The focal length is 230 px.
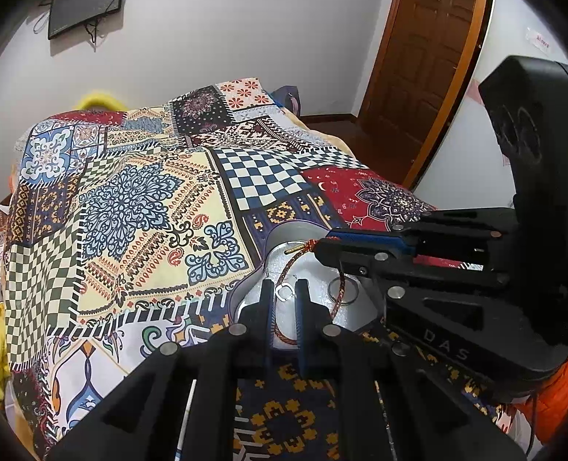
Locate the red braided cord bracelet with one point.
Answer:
(310, 273)

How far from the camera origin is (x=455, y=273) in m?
0.072

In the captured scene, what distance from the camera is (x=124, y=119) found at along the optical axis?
0.421 m

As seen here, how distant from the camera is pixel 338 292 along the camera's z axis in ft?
0.484

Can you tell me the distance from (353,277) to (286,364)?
0.078 meters

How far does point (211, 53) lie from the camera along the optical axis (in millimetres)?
903

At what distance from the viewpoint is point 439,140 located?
839 millimetres

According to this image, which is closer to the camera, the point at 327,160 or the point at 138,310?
the point at 138,310

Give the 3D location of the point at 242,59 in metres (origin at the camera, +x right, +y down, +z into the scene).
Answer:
(-0.249, -1.008, 1.026)

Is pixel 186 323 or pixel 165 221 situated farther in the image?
pixel 165 221

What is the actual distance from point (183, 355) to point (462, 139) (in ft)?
3.925

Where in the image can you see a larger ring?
[343,292]

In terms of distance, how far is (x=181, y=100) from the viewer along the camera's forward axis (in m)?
0.549

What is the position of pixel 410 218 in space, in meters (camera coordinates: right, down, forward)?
(0.142, -0.013, 0.223)

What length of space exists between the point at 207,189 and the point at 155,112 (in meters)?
0.481

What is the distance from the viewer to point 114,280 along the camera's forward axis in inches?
5.64

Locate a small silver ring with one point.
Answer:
(286,292)

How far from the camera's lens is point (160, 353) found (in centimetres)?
6.1

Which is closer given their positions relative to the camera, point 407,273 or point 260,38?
point 407,273

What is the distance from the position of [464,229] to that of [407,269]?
51 millimetres

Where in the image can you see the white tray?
(256, 293)
